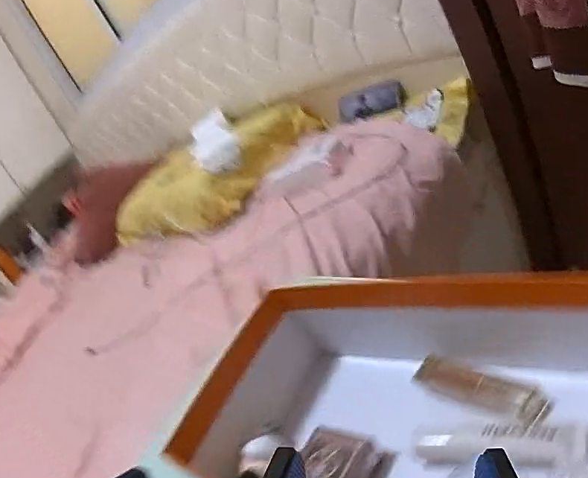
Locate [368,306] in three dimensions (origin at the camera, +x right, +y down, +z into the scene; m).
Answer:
(0.041, 0.038, 0.253)

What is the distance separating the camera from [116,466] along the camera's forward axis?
49.1 cm

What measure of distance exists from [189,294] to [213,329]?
173 mm

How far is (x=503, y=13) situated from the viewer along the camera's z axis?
0.629 metres

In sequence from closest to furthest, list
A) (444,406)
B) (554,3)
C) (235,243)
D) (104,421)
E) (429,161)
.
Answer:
1. (444,406)
2. (554,3)
3. (104,421)
4. (429,161)
5. (235,243)

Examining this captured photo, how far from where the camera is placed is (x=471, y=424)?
0.201 m

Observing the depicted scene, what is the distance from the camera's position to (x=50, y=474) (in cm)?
59.0

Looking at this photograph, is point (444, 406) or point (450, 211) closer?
point (444, 406)

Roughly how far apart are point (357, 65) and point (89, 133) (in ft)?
4.464

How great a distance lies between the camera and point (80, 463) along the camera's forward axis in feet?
1.819

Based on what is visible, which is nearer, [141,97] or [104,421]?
[104,421]

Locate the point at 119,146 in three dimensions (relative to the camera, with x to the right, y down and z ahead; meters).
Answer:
(-0.696, -0.391, 1.722)

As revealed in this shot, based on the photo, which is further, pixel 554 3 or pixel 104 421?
pixel 104 421

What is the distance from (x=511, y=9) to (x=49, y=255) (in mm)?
1832

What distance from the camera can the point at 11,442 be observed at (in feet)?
2.593

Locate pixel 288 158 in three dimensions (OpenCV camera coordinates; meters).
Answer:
(-0.015, -0.162, 0.919)

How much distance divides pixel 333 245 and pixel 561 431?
44.1cm

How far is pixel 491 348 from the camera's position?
21.1 centimetres

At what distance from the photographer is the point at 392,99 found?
33.55 inches

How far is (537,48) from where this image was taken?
1.829ft

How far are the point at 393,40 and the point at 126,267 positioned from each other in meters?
0.818

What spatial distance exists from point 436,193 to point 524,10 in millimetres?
312

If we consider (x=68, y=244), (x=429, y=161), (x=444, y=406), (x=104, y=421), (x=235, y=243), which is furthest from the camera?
(x=68, y=244)
